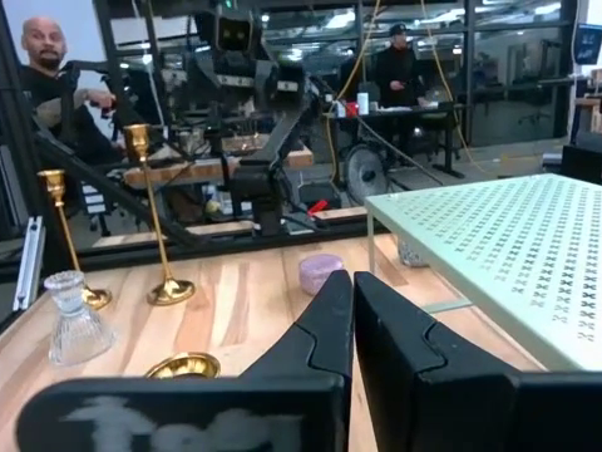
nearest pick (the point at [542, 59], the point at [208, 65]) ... the point at [208, 65]
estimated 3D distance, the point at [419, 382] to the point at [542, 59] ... 529.5 centimetres
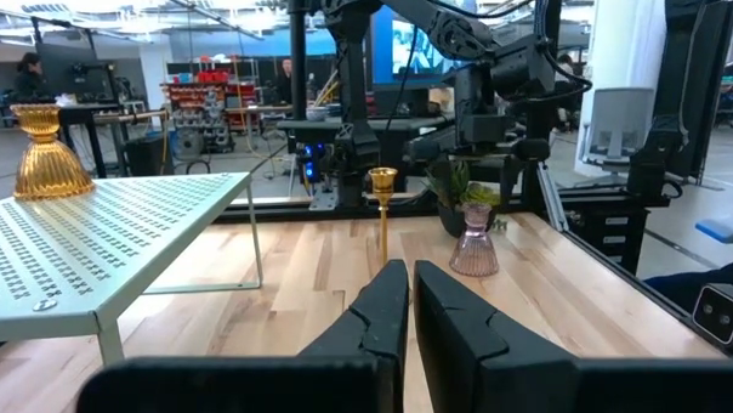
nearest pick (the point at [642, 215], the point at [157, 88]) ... the point at [642, 215]
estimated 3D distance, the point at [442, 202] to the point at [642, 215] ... 35.6 centimetres
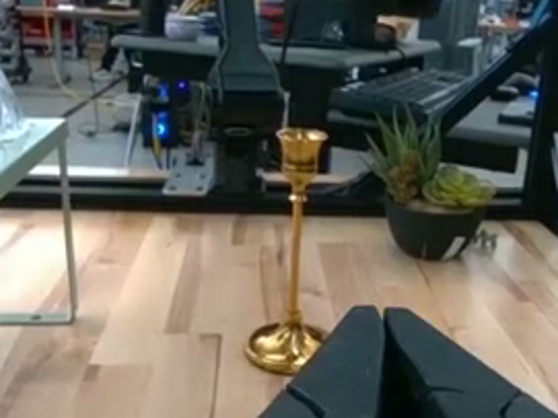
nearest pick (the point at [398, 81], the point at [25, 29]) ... the point at [398, 81]
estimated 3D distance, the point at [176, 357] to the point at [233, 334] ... 4.6 centimetres
